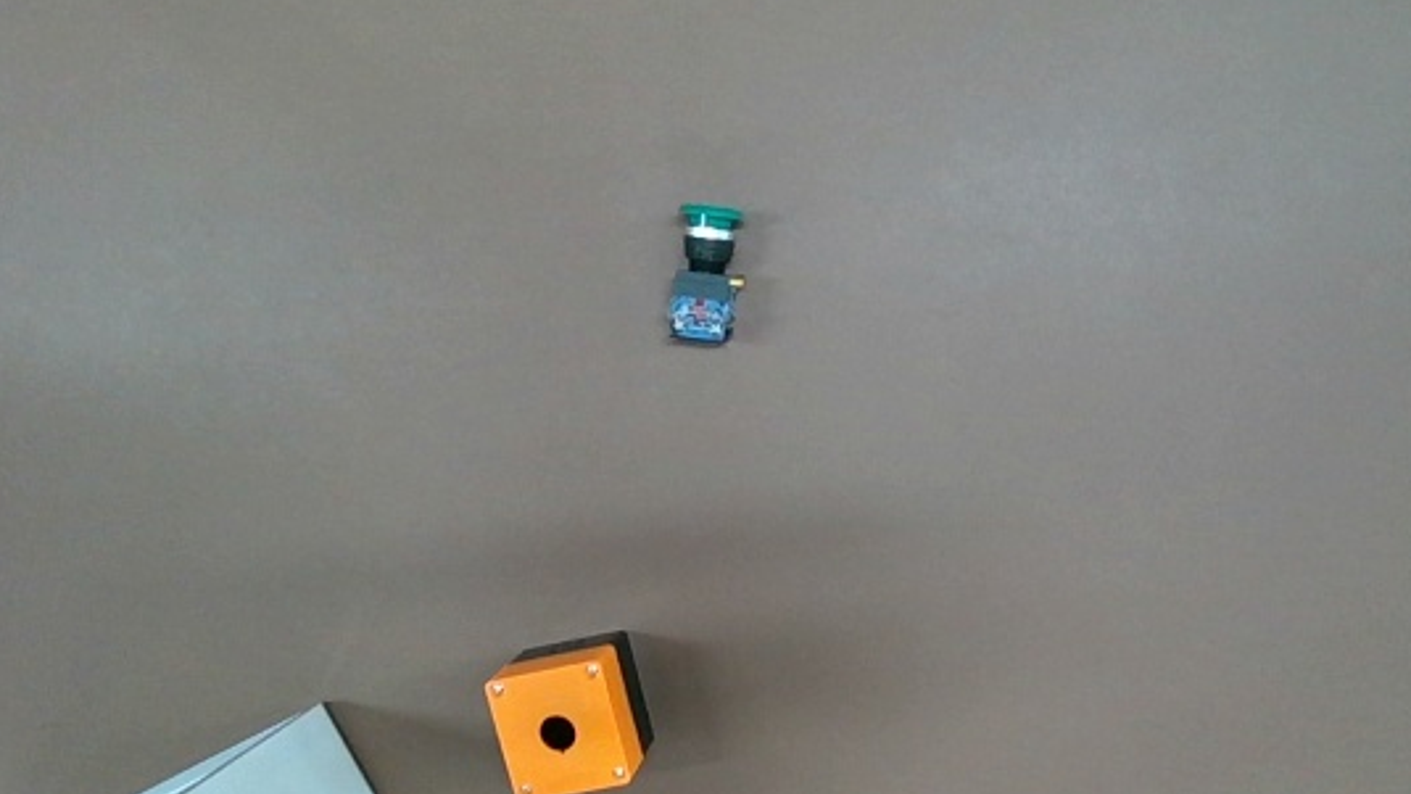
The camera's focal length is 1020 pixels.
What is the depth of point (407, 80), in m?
0.61
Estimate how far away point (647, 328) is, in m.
0.63
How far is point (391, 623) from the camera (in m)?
0.66
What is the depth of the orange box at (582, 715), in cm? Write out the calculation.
Actual size: about 8.7 cm
Opposite edges: (496, 733), (641, 704)
Size in pixels = sqrt((641 - 496)^2 + (733 - 704)^2) = 148 px
Depth = focal length * actual size / size in pixels = 1020 * 8.7 / 148 = 60.0 cm
